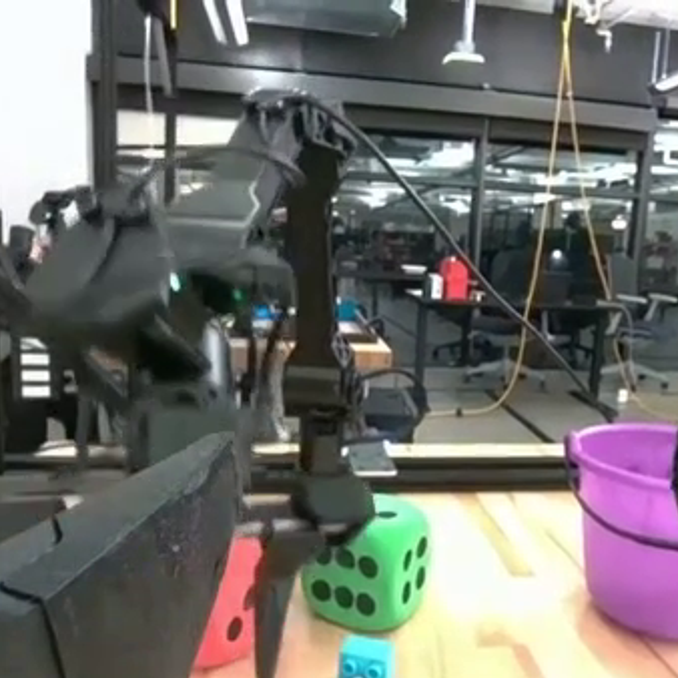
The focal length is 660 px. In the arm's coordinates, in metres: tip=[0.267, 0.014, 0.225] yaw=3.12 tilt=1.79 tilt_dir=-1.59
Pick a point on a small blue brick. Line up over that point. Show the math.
Small blue brick: pixel (364, 652)
Going straight down, the gripper lands: below the picture
Error right in the picture ≈ -0.035 m
Error up in the picture ≈ 0.264 m
Picture right, in the arm's axes = (cos(yaw), sin(yaw)) = (cos(3.12), sin(3.12)) = (-1.000, 0.022)
Picture up, in the arm's axes = (-sin(yaw), cos(yaw)) = (-0.022, -1.000)
Move = error right · picture right + error up · picture up = -0.035 · (-1.000, 0.022) + 0.264 · (-0.022, -1.000) = (0.029, -0.265) m
Goal = tip + move = (0.267, 0.014) + (0.029, -0.265) = (0.296, -0.251) m
Length of the move = √(0.029² + (-0.265)²) = 0.267 m
Lined up before the move (within 0.02 m)? 0.267 ≥ 0.02, so no
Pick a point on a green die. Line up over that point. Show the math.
Green die: pixel (364, 580)
Going straight down, the gripper lands: below the picture
Error right in the picture ≈ -0.039 m
Error up in the picture ≈ 0.335 m
Picture right, in the arm's axes = (cos(yaw), sin(yaw)) = (cos(3.12), sin(3.12)) = (-1.000, 0.022)
Picture up, in the arm's axes = (-sin(yaw), cos(yaw)) = (-0.022, -1.000)
Move = error right · picture right + error up · picture up = -0.039 · (-1.000, 0.022) + 0.335 · (-0.022, -1.000) = (0.032, -0.336) m
Goal = tip + move = (0.267, 0.014) + (0.032, -0.336) = (0.299, -0.322) m
Length of the move = √(0.032² + (-0.336)²) = 0.338 m
Lined up before the move (within 0.02 m)? 0.338 ≥ 0.02, so no
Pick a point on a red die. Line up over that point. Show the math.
Red die: pixel (231, 624)
Going straight down, the gripper lands: below the picture
Error right in the picture ≈ -0.122 m
Error up in the picture ≈ 0.290 m
Picture right, in the arm's axes = (cos(yaw), sin(yaw)) = (cos(3.12), sin(3.12)) = (-1.000, 0.022)
Picture up, in the arm's axes = (-sin(yaw), cos(yaw)) = (-0.022, -1.000)
Move = error right · picture right + error up · picture up = -0.122 · (-1.000, 0.022) + 0.290 · (-0.022, -1.000) = (0.116, -0.293) m
Goal = tip + move = (0.267, 0.014) + (0.116, -0.293) = (0.383, -0.279) m
Length of the move = √(0.116² + (-0.293)²) = 0.315 m
Lined up before the move (within 0.02 m)? 0.315 ≥ 0.02, so no
